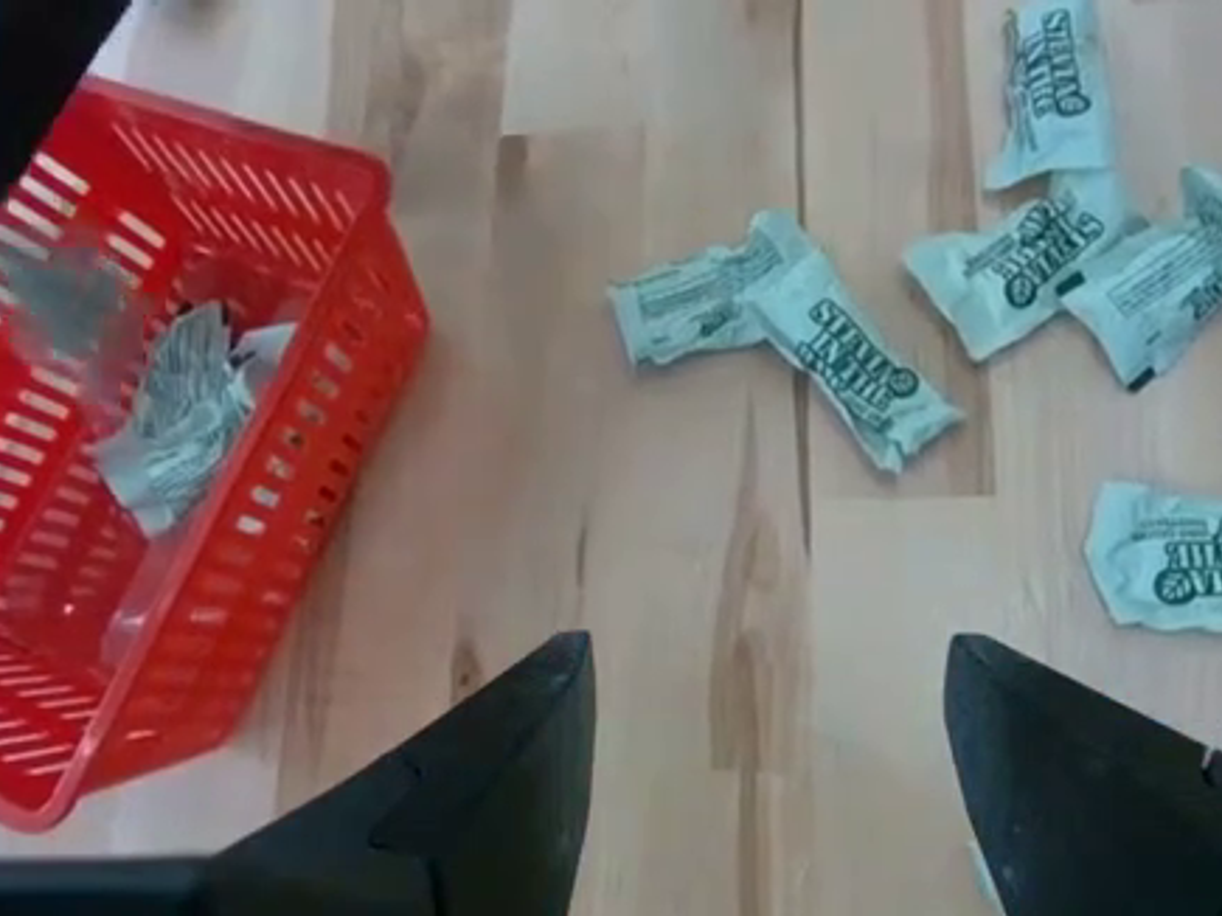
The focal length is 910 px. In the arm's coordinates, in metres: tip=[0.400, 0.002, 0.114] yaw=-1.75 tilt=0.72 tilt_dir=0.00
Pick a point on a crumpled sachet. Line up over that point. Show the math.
Crumpled sachet: pixel (181, 422)
Where the gripper would land: (808, 755)
Error right in the image ~ -0.156 m
Error up in the image ~ 0.081 m
Image right, in the arm's axes = (cos(yaw), sin(yaw)) = (cos(-1.75), sin(-1.75)) = (-0.178, -0.984)
Image up, in the arm's axes = (-sin(yaw), cos(yaw)) = (0.984, -0.178)
Move = error right * image right + error up * image up = -0.156 * (-0.178, -0.984) + 0.081 * (0.984, -0.178) = (0.107, 0.139) m
Target = tip + move = (0.400, 0.002) + (0.107, 0.139) = (0.507, 0.141) m
Distance to move = sqrt(0.107**2 + 0.139**2) = 0.175 m
Lined up before moving (within 0.02 m)? 0.175 >= 0.02, so no
